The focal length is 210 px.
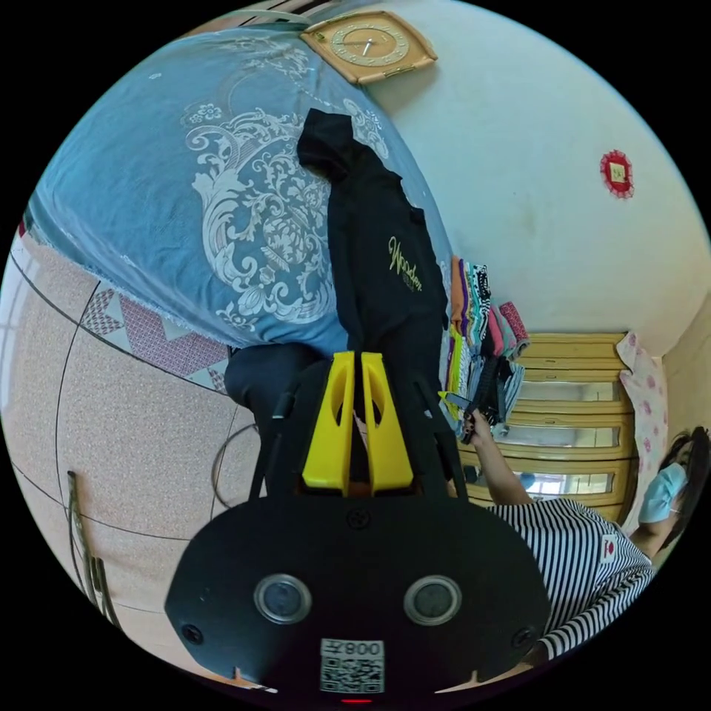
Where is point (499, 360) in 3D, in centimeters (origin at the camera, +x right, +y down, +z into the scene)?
(126.6, 0.0, 163.1)

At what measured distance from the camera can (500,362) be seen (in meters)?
1.615

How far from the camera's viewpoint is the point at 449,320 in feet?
4.279

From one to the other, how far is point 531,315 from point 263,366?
2.714 metres

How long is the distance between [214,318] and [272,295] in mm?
121

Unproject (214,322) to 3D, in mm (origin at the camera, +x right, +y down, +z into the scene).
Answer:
(-275, -71, 335)

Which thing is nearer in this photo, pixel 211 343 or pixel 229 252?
pixel 229 252

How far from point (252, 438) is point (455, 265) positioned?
69.47 inches

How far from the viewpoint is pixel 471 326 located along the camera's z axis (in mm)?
1338

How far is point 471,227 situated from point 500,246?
0.307m

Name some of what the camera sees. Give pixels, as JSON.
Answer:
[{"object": "white wall", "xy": [533, 185]}, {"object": "speckled floor tiles", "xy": [141, 444]}, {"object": "clock", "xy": [368, 46]}]

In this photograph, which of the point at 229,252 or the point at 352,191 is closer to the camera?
the point at 229,252

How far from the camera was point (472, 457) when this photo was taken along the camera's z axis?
6.584 ft

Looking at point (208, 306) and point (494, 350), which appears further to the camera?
point (494, 350)

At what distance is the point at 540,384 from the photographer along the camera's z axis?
74.80 inches

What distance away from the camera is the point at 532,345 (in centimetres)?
204.8

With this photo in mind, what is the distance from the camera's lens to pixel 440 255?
1152 mm

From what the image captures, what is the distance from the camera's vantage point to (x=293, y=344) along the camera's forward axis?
0.401 m
